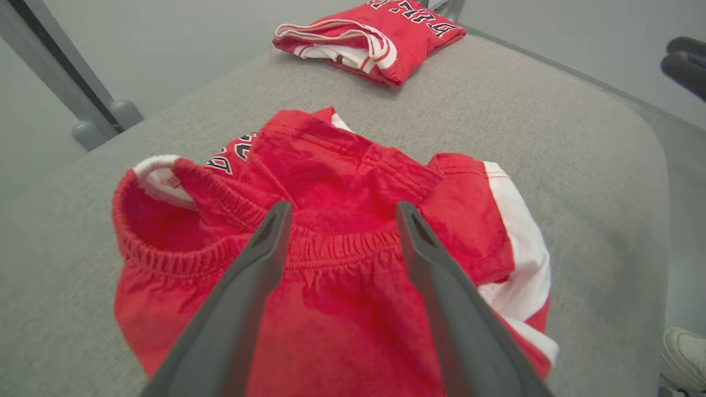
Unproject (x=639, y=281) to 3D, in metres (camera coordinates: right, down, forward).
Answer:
(0.220, 0.070, 0.196)

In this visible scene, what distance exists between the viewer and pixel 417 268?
0.267ft

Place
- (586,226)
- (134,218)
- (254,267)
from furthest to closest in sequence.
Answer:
(586,226) → (134,218) → (254,267)

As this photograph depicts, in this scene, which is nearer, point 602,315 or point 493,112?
point 602,315

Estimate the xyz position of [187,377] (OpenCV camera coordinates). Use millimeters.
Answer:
(-32, 36, 51)

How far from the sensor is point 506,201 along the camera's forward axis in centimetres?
18.3

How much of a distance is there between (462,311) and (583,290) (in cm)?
19.2

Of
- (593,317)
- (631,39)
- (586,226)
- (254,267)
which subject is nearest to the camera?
(254,267)

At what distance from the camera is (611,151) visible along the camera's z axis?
10.57 inches

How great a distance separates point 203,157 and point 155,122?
0.329 ft

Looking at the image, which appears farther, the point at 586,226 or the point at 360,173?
the point at 586,226

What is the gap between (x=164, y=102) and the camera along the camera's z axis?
52.6 centimetres

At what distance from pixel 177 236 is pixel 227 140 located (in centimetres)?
12.0

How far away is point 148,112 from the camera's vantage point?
20.13 inches

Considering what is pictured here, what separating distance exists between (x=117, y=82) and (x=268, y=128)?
18.35 inches

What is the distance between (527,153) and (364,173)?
17.3cm

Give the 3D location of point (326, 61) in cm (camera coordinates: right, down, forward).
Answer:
(-3.1, -15.5, 32.3)

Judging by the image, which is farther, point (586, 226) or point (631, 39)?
point (631, 39)

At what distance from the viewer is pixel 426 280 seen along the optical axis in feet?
0.25

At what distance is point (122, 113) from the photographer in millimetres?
467

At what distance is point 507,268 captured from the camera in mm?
154

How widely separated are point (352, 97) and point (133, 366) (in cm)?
26.9

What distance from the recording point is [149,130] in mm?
269
